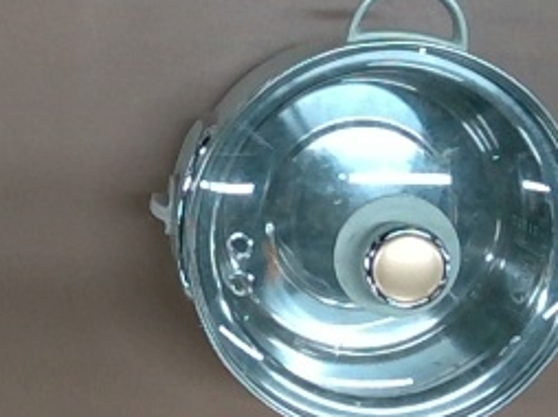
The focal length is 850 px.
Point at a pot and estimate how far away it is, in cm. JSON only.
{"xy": [387, 262], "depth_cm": 45.2}
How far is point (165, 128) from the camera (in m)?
0.626
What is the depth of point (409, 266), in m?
0.451
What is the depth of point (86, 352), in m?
0.641
